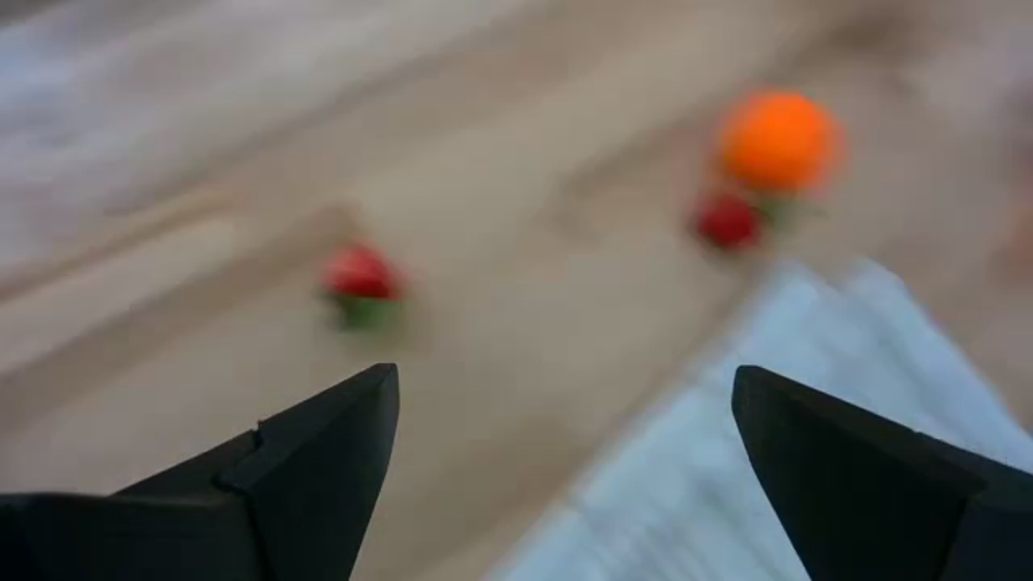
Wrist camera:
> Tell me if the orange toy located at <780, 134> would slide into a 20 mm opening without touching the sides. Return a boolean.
false
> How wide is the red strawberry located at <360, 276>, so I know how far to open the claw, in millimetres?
The estimated width of the red strawberry located at <360, 276> is 28 mm.
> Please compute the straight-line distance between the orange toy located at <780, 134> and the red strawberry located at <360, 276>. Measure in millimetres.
Measured in 3D, the distance from the orange toy located at <780, 134> to the red strawberry located at <360, 276> is 209 mm.
